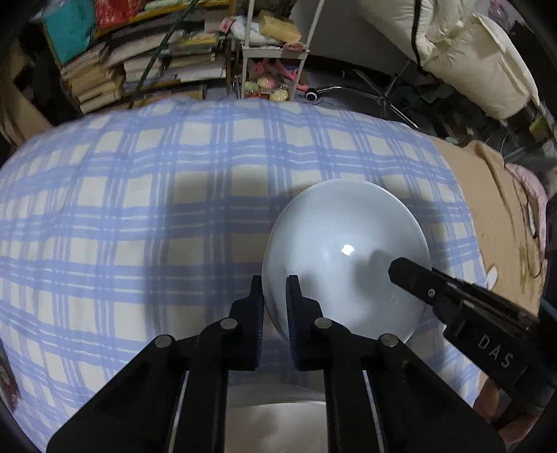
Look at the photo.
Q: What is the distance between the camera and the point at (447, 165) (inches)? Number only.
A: 9
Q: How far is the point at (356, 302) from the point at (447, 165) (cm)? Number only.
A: 27
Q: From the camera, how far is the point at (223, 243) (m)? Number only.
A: 0.15
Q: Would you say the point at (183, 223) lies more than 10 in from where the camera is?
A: no
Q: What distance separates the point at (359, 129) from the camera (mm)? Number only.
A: 222
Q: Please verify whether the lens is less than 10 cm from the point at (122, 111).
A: no
